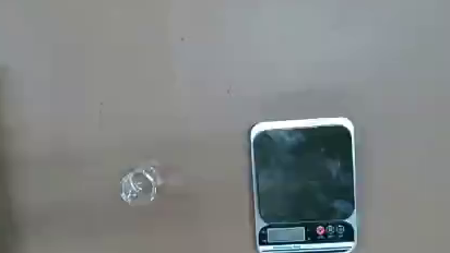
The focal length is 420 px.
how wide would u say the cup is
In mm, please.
65 mm wide.

